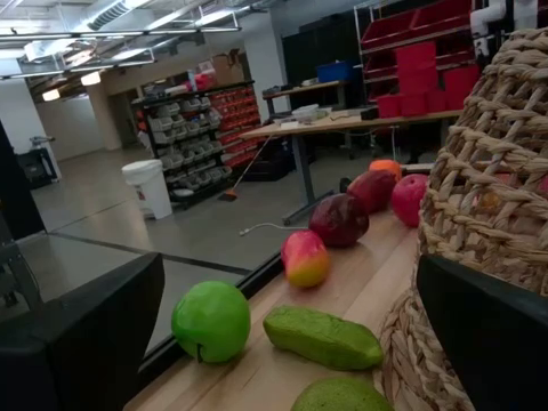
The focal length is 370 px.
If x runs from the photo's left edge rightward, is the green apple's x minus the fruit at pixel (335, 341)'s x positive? no
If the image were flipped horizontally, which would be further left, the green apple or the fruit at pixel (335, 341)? the fruit
